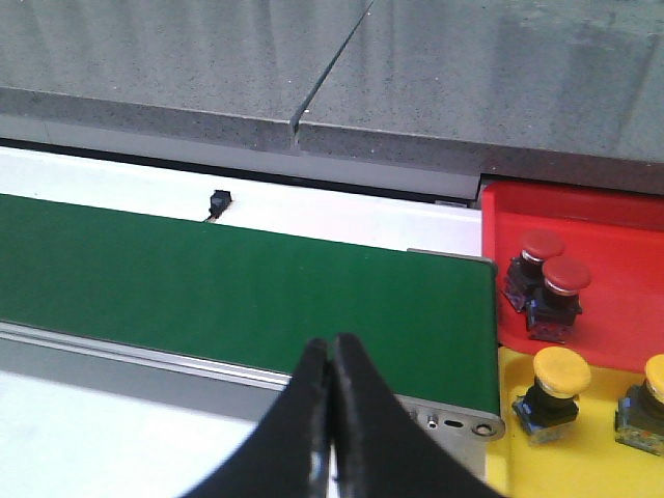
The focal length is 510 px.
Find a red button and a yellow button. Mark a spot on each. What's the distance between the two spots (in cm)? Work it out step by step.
Red button: pixel (543, 244), depth ≈ 45.0 cm
Yellow button: pixel (561, 368), depth ≈ 35.1 cm
Gap in the image plane ≈ 8.8 cm
Depth gap = 45.0 − 35.1 = 9.9 cm
Total distance = √(gap in the image plane² + depth gap²) = √(8.8² + 9.9²) = 13.2 cm
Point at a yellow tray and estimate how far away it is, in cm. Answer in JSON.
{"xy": [584, 464], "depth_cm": 37.7}
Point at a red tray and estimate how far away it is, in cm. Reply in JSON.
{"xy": [612, 232], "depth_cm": 58.0}
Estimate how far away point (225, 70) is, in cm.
70.7
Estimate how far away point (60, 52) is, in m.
0.759
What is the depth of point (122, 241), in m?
0.473
